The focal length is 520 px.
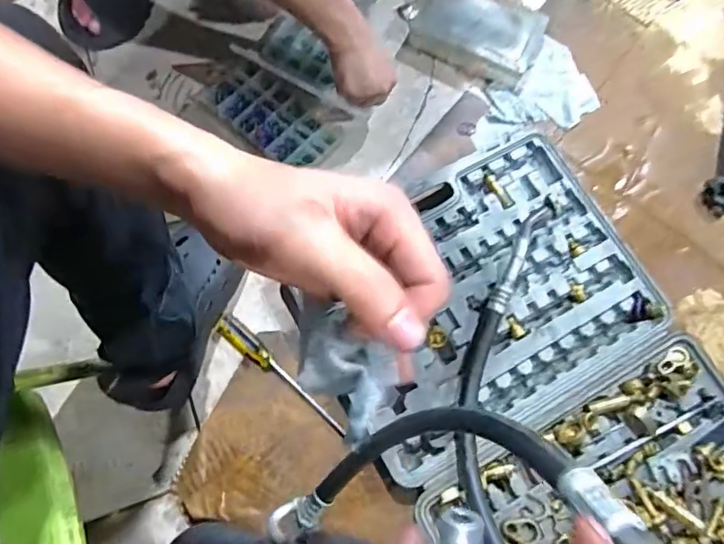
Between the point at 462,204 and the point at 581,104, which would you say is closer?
the point at 462,204

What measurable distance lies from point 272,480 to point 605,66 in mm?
842

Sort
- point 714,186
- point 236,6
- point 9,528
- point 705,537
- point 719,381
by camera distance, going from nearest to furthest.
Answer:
1. point 9,528
2. point 705,537
3. point 719,381
4. point 714,186
5. point 236,6

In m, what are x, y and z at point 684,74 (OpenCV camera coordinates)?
(0.547, -0.334, 0.893)

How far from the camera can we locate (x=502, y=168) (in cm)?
78.9

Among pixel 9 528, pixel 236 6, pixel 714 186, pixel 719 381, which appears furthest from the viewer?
pixel 236 6

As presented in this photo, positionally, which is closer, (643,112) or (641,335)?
(641,335)

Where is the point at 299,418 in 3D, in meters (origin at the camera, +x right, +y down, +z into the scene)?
(-0.084, 0.195, 0.700)

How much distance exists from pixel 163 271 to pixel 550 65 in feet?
2.313

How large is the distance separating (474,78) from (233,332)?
1.842ft

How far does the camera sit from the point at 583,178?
827 mm

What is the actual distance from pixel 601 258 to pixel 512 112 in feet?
0.888

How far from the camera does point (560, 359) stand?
728 mm

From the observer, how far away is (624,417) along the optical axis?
69.0 cm

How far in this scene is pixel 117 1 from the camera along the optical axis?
0.854m

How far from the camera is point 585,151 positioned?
0.843 meters

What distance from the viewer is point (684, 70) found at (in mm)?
895

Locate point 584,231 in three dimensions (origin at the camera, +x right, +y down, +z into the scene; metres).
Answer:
(0.326, -0.059, 0.773)

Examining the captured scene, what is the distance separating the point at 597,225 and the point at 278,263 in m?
0.702

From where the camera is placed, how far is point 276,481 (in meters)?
0.678

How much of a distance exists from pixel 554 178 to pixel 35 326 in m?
0.763

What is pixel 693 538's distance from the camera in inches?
25.59

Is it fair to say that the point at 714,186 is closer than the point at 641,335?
No
